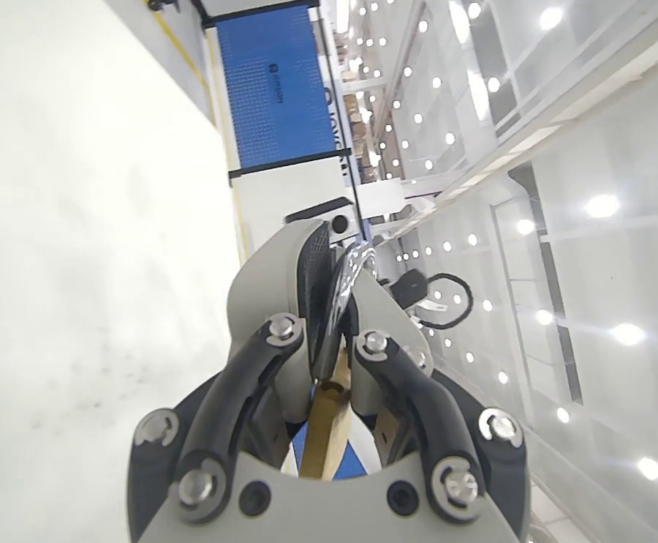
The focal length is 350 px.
**Question:** How far is the spot at pixel (x=532, y=228) from me, looking through this camera in m?
**Answer:** 7.65 meters

**Question:** Please report the distance between the lens and the spot at pixel (x=56, y=53). (Unit: m)
**Answer:** 0.24 meters

**Question:** Guess how far the spot at pixel (x=186, y=121) is from the lens. (Unit: m)
**Answer:** 0.50 meters

**Question:** What is the depth value of the spot at pixel (x=460, y=342) in m?
**Answer:** 9.84 meters

**Question:** Camera distance of the spot at pixel (x=430, y=21) in m?
**Answer:** 7.37 meters

**Question:** Which is closer to the camera if you compare the spot at pixel (x=275, y=94) and the spot at pixel (x=602, y=94)?
**Answer:** the spot at pixel (x=275, y=94)

